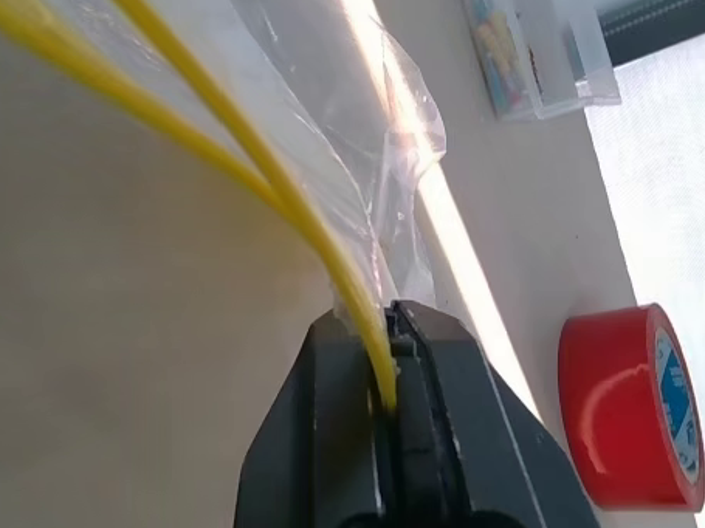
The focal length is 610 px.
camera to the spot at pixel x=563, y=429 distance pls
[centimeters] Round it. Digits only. 33
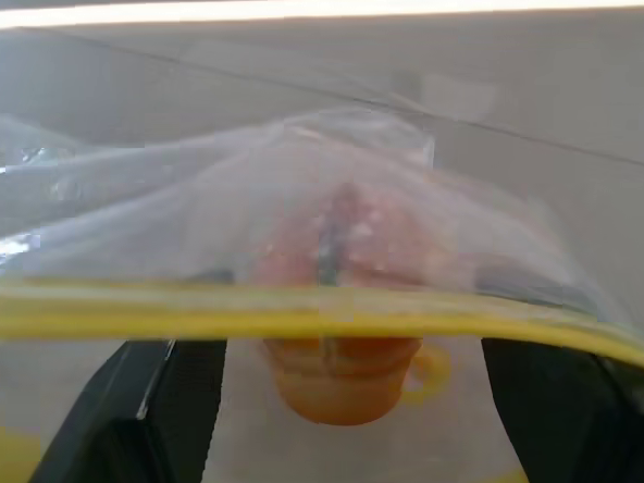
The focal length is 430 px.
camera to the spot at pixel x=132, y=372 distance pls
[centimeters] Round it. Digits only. 6
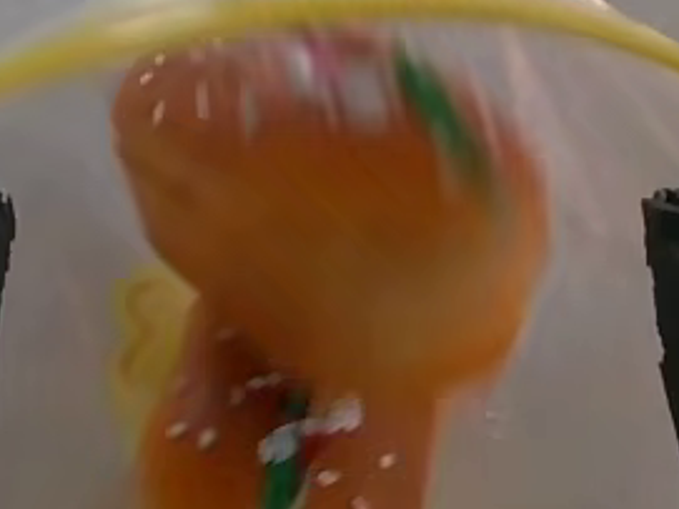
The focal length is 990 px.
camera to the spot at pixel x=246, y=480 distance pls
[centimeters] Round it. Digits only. 14
